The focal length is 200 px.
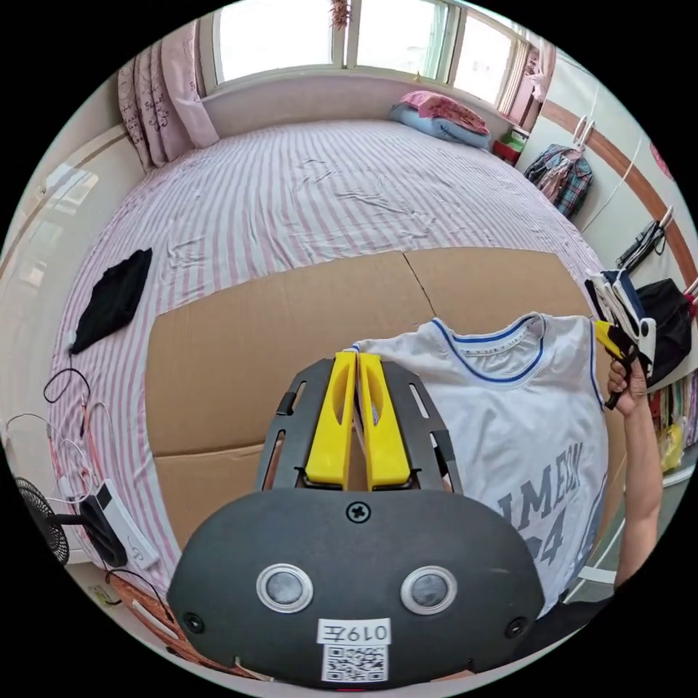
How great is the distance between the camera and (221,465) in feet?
0.636

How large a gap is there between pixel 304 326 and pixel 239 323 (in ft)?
0.305

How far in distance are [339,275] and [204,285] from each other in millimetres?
242

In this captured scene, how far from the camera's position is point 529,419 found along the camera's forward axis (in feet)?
0.718

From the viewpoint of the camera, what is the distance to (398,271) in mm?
295

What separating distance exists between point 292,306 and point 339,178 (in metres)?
0.452

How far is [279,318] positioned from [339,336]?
3.29 inches

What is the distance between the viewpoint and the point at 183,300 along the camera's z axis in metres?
0.281

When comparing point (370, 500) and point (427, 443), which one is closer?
point (370, 500)

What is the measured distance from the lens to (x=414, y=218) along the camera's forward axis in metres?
0.391

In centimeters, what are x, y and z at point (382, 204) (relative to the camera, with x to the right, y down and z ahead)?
(7.2, -34.8, 40.1)

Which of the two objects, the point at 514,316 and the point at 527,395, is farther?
the point at 514,316

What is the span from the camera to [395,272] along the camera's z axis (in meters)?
0.294

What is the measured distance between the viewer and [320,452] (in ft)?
0.224

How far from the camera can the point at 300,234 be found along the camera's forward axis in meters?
0.346

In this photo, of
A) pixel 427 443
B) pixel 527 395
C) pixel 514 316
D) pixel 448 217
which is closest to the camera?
pixel 427 443

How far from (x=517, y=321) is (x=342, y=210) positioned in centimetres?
41.0

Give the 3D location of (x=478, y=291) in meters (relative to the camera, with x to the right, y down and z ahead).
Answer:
(0.213, -0.105, 0.296)

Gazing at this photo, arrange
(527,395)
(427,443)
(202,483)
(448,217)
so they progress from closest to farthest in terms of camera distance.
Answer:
(427,443), (202,483), (527,395), (448,217)

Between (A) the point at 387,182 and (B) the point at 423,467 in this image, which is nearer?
(B) the point at 423,467

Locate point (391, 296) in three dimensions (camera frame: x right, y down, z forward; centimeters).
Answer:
(5.7, -8.1, 27.9)

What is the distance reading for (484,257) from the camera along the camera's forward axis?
32.9cm

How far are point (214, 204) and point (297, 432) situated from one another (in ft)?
2.071
